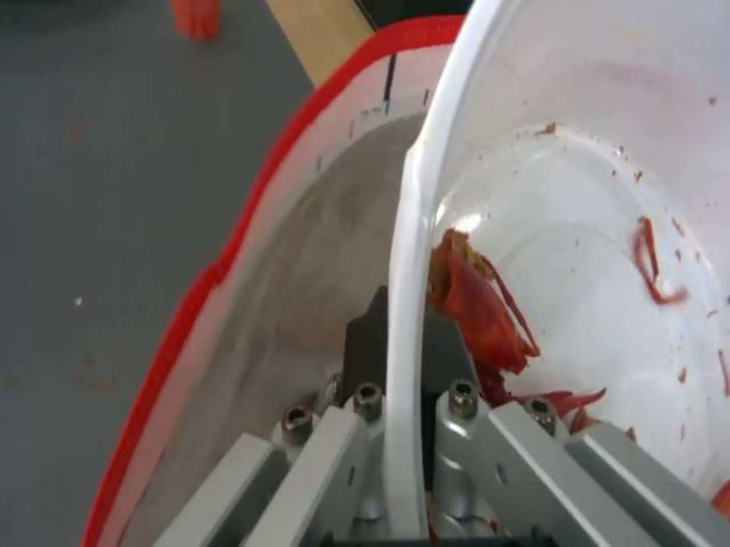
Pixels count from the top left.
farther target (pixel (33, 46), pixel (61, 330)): pixel (33, 46)
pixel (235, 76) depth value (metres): 0.47
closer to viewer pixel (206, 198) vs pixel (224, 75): pixel (206, 198)
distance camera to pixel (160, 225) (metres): 0.37
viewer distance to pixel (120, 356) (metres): 0.32
